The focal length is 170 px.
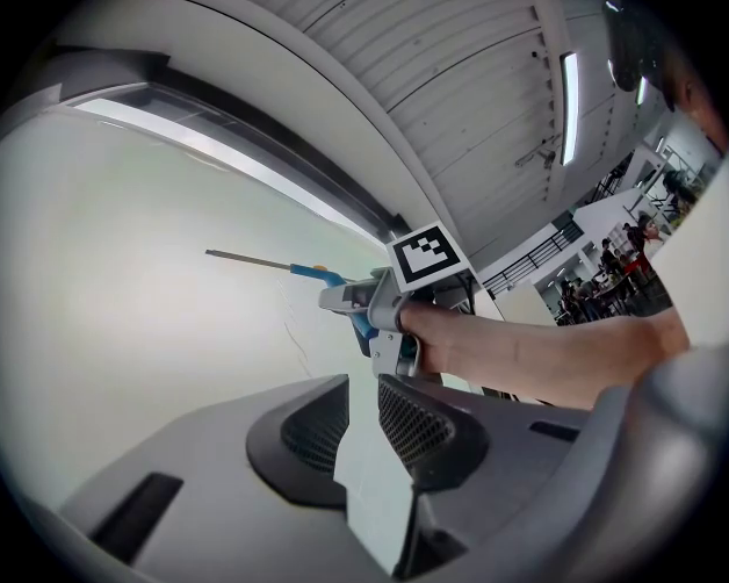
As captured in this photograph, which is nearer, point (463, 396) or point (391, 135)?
point (463, 396)

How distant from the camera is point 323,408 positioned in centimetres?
7.4

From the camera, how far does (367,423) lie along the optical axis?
0.238 metres

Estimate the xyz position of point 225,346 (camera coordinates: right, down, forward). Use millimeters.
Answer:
(-152, 61, 158)

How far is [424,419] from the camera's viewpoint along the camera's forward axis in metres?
0.063

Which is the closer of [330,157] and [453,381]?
[453,381]

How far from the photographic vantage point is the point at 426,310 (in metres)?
0.158

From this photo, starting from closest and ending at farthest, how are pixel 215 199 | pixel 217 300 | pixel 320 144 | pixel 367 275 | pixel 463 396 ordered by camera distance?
pixel 463 396, pixel 217 300, pixel 215 199, pixel 367 275, pixel 320 144

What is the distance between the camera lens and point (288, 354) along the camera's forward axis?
0.213 m

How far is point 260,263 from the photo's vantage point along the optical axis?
25.1 centimetres

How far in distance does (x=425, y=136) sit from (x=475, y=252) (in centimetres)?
236.0

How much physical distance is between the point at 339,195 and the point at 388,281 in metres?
0.981

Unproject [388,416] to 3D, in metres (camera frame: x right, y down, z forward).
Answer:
(0.014, 0.073, 0.090)

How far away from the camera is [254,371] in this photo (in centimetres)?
17.0

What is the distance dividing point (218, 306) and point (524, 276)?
456.2 cm

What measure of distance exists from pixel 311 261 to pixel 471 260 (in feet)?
11.178

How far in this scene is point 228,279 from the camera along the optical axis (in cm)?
19.9

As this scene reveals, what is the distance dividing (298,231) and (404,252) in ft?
0.986

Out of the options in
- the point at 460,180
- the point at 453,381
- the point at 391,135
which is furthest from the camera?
the point at 460,180

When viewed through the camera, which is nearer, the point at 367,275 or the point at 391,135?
the point at 367,275

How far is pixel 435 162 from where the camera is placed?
49.28 inches

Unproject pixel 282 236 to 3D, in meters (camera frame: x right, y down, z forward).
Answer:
(-0.165, -0.112, 0.327)

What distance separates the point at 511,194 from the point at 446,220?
3.937 ft
